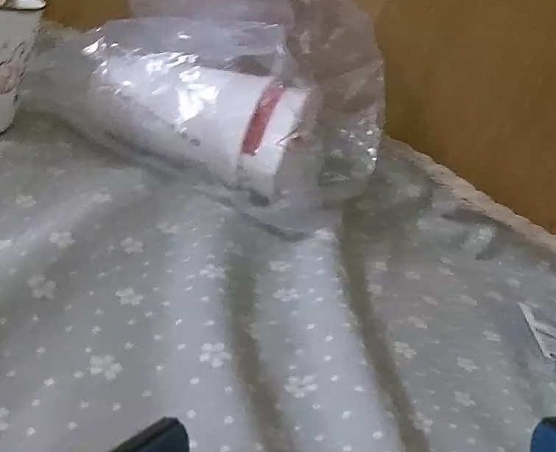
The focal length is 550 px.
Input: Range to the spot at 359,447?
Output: 0.175m.
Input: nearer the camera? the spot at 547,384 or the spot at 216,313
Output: The spot at 216,313.
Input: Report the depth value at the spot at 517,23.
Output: 0.367m.
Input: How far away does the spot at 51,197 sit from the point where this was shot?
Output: 0.260m.
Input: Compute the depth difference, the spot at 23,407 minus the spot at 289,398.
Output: -0.047m.
